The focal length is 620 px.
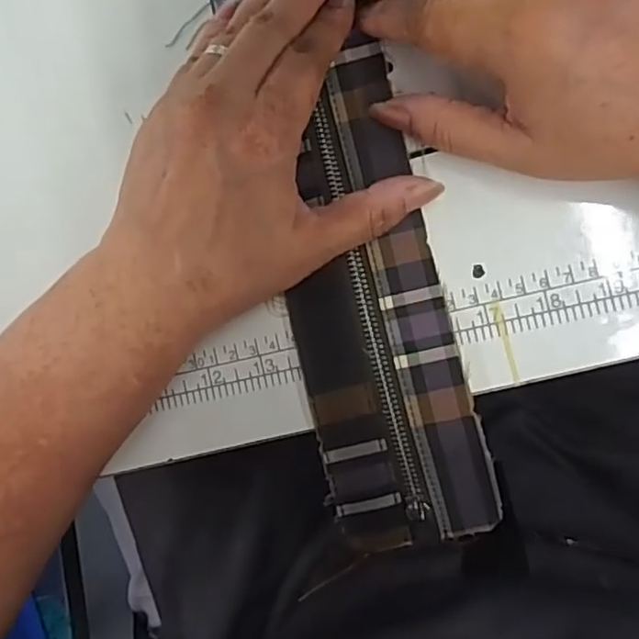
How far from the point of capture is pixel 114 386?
0.24 meters

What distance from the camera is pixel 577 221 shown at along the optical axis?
262mm

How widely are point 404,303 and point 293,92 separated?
0.10m

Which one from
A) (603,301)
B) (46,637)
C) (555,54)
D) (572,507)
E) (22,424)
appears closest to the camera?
(555,54)

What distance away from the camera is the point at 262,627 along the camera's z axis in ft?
1.31

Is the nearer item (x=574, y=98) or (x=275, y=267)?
(x=574, y=98)

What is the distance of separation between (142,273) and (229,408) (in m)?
0.08

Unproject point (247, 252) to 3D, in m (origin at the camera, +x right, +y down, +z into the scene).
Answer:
(-0.028, -0.026, 0.244)

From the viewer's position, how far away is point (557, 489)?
0.41 m

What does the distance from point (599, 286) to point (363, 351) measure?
0.334 feet

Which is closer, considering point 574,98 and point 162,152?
point 574,98

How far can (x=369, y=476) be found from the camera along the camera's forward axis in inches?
10.87

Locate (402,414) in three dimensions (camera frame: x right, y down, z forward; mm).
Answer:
(36, 41, 269)

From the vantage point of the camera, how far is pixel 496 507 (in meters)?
0.27

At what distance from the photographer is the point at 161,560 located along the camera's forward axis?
404 millimetres

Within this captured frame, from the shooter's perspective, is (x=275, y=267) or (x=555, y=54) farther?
(x=275, y=267)

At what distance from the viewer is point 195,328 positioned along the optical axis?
251 mm

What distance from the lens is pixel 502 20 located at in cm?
20.8

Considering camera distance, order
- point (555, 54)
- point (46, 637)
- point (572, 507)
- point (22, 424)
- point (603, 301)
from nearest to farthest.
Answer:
point (555, 54) → point (22, 424) → point (603, 301) → point (572, 507) → point (46, 637)

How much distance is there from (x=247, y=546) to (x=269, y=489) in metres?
0.04

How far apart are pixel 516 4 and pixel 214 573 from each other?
35.7 cm

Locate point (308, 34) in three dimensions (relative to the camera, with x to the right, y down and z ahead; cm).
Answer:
(-0.4, -11.7, 25.7)

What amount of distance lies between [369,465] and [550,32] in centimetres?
18.2
